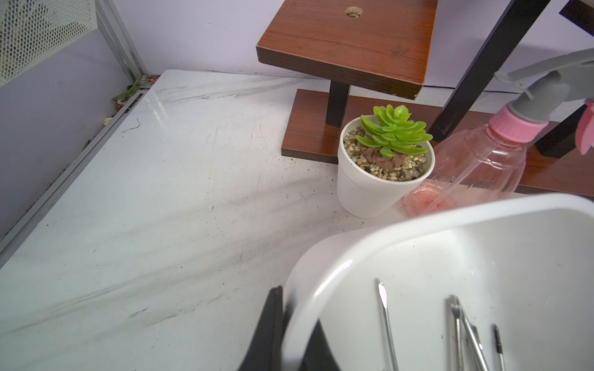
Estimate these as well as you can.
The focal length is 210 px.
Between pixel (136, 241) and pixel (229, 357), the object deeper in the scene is pixel (136, 241).
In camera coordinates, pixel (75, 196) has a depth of 28 centimetres.
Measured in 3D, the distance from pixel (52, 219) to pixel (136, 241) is 12 centimetres.
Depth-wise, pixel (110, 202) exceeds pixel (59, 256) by 4 centimetres.
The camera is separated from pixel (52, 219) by 26 centimetres.
